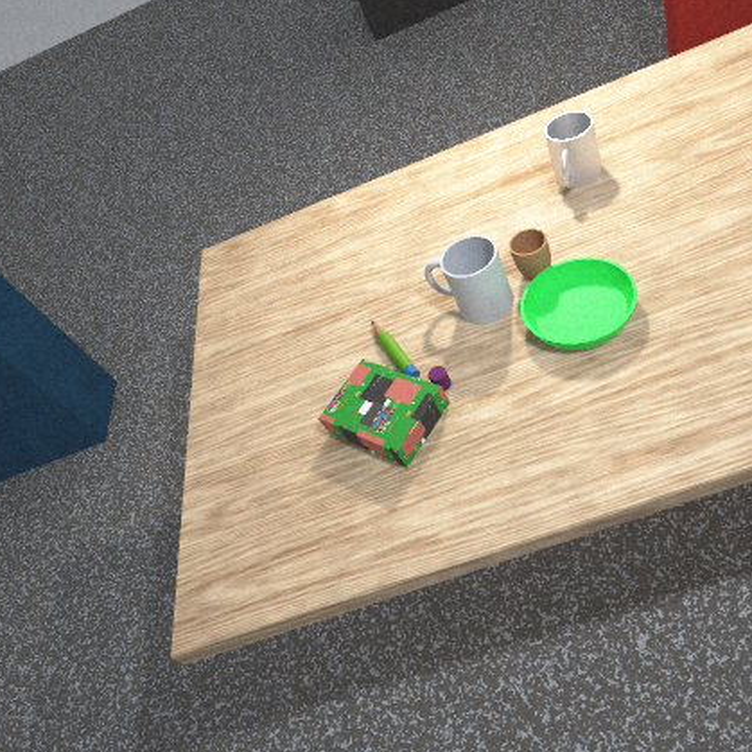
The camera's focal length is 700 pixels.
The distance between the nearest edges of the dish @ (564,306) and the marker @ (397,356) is 14.6 centimeters.
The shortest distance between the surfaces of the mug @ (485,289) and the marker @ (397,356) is 8.5 centimeters.
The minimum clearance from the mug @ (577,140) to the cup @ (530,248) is 11.0 centimeters.
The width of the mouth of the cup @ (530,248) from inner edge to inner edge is 4.5 centimeters.
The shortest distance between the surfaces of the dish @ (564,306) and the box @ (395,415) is 12.8 centimeters.
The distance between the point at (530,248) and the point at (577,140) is 16.9 centimeters.
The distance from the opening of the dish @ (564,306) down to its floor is 2.5 centimeters.
